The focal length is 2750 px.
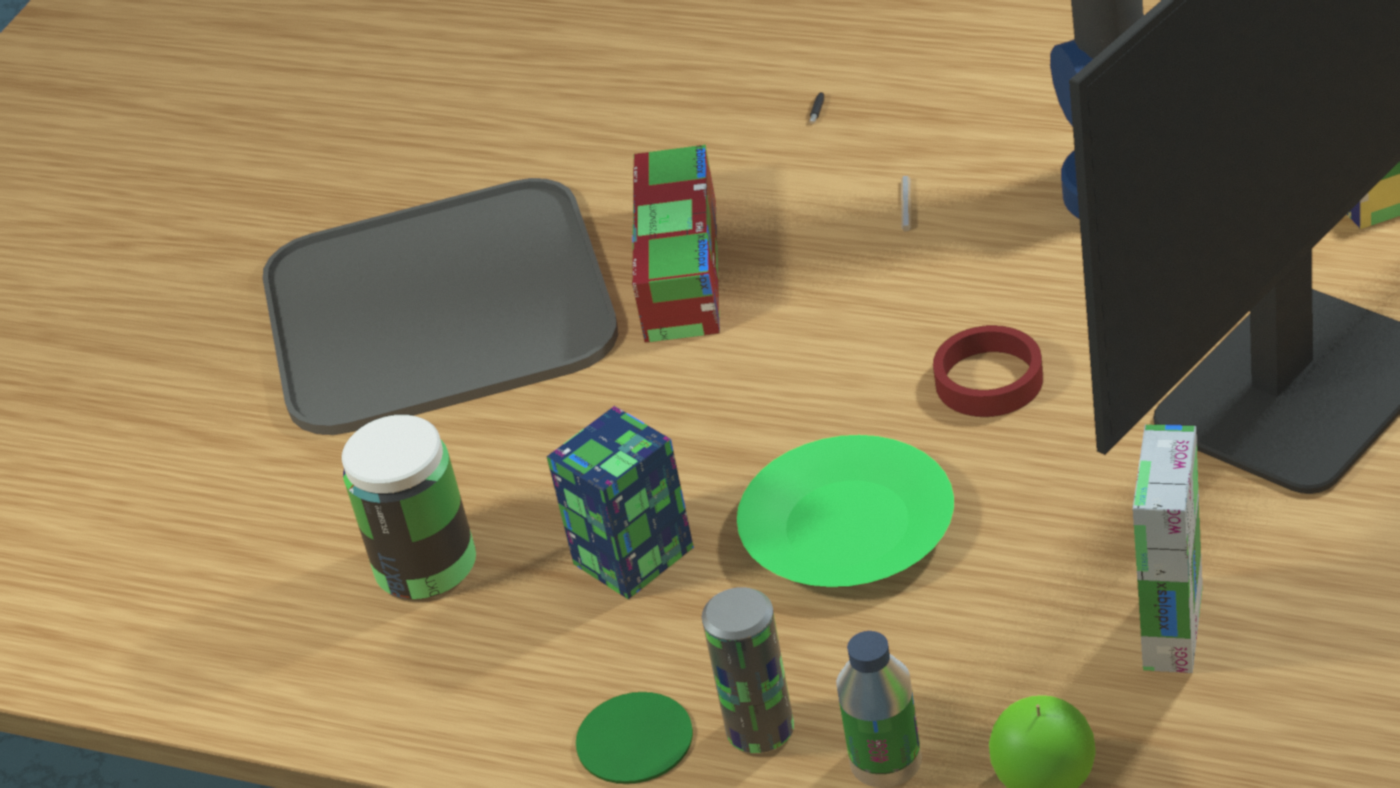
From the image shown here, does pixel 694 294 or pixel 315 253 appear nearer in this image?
pixel 694 294

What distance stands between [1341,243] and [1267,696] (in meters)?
0.545

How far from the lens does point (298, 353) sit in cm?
254.1

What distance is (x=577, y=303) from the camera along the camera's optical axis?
2.536 meters

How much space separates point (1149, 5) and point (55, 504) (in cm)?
118.0

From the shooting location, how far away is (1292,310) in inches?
88.69

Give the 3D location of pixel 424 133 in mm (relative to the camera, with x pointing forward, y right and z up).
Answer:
(2787, -279, 264)

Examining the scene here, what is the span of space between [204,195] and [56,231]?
0.496 ft

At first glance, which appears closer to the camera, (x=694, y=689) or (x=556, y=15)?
(x=694, y=689)

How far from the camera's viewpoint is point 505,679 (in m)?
2.191

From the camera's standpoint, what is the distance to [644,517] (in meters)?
2.209

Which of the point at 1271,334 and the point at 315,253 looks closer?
the point at 1271,334

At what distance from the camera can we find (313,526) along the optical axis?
2.362 metres

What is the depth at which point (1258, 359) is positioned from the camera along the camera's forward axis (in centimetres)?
227.8

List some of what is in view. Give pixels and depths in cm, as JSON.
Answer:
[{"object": "box", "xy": [1168, 547], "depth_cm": 200.4}]

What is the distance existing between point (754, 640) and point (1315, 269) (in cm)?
71.1

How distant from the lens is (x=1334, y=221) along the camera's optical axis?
2231mm

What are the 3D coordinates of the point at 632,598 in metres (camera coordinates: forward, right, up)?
(2.238, -0.055, -0.166)
